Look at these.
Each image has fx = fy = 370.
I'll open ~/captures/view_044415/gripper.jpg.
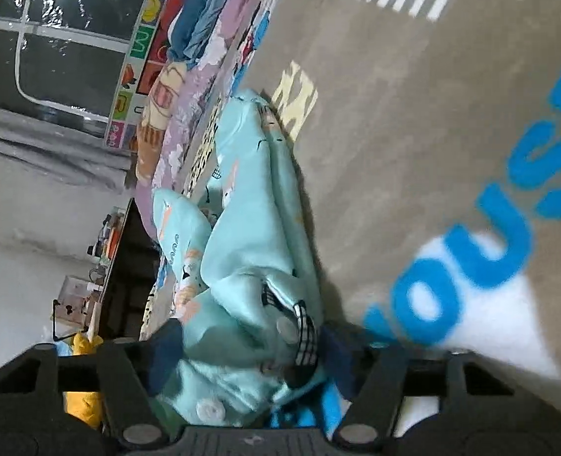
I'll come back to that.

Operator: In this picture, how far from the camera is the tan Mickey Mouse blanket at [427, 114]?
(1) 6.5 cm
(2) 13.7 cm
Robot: 2
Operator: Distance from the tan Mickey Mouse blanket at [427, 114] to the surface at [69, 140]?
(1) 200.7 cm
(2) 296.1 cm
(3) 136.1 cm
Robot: 1
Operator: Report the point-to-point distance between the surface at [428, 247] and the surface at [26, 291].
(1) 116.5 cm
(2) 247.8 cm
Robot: 2
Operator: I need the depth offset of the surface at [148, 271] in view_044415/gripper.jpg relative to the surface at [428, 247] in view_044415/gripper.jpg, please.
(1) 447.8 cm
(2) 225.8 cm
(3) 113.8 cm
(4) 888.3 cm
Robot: 2
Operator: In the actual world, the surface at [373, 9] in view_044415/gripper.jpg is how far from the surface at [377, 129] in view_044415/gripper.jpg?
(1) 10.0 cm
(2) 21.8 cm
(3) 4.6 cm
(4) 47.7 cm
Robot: 1
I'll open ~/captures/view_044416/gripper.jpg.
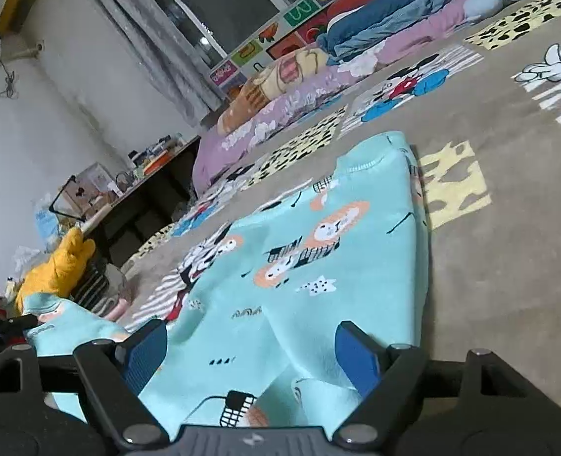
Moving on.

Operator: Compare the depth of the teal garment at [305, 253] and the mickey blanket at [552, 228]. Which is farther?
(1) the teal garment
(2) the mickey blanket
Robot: 1
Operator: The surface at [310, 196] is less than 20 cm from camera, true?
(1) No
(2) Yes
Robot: 1
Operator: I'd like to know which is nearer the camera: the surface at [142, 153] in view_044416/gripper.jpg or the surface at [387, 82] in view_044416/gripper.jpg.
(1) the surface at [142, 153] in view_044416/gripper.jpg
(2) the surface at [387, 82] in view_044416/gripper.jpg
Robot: 2
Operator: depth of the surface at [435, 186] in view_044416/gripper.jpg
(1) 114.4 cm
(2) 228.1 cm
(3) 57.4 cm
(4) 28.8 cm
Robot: 4
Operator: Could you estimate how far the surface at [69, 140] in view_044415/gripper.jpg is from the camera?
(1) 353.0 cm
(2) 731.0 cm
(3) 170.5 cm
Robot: 3
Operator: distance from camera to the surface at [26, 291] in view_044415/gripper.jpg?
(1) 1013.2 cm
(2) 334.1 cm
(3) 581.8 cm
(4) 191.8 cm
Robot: 4
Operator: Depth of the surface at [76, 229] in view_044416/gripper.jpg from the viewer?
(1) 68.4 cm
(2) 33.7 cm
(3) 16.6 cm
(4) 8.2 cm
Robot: 1
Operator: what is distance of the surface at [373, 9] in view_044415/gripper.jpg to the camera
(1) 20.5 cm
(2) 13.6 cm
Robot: 1
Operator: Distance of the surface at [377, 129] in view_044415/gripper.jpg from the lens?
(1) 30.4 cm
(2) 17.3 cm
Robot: 2
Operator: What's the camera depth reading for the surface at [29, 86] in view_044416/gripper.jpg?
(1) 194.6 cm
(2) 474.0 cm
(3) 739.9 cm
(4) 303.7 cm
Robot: 1
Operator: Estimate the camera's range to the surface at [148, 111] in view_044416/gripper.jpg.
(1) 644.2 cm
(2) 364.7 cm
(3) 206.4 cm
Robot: 3
